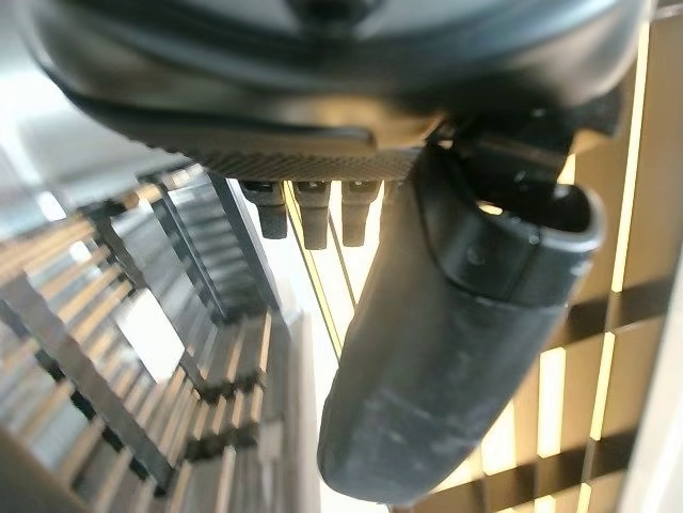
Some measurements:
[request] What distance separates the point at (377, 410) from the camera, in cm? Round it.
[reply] 6
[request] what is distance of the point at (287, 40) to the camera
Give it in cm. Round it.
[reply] 4
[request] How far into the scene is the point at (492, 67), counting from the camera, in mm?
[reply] 44
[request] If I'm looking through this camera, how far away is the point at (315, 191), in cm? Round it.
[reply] 13
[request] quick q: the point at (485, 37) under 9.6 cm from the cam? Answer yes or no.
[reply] Yes
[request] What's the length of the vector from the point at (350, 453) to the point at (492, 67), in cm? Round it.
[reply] 7
